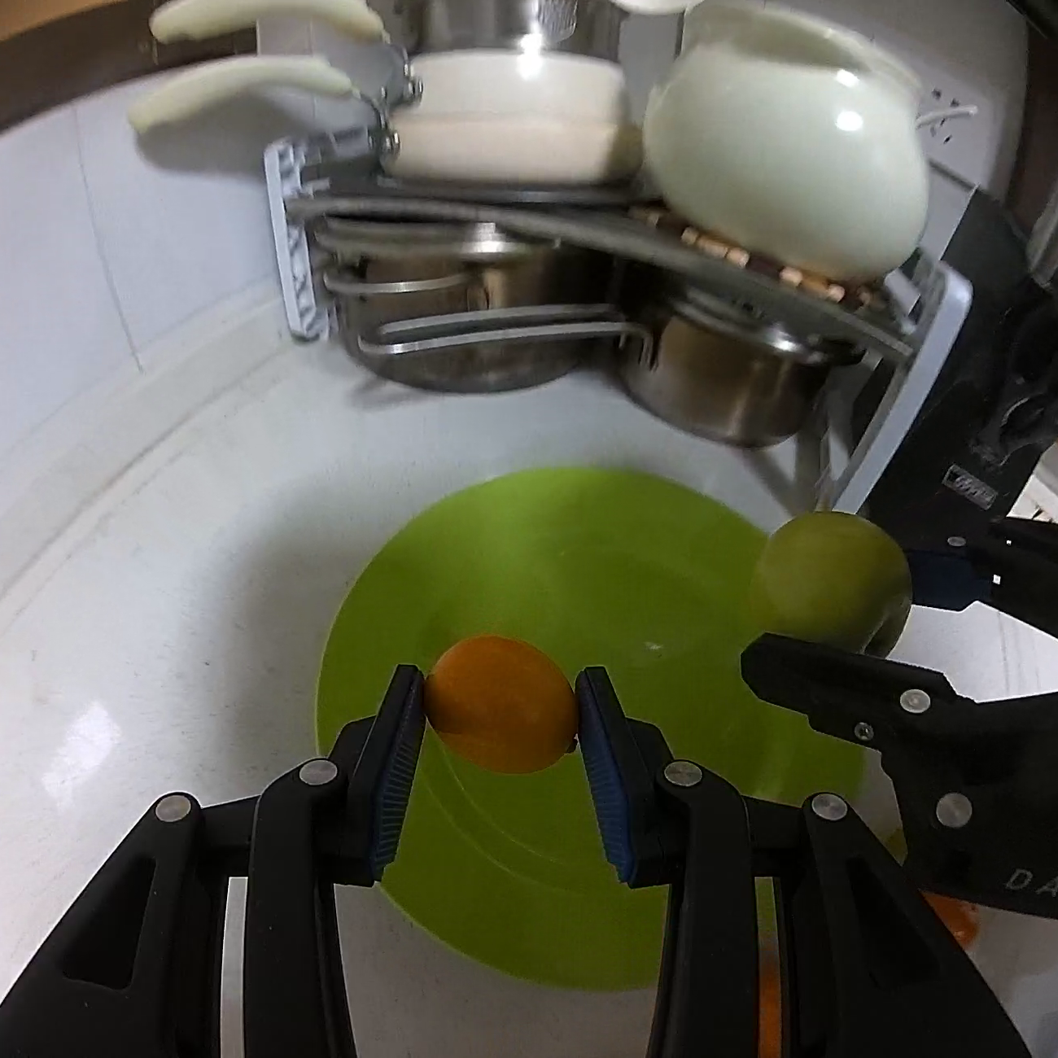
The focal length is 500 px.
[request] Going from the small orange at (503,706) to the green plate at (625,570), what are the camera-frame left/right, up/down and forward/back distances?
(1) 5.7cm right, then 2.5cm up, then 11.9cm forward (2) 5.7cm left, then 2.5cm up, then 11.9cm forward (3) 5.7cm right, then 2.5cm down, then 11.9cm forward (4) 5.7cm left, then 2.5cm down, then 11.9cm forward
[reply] (1) 5.7cm right, then 2.5cm up, then 11.9cm forward
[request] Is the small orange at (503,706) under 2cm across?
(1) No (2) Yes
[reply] (1) No
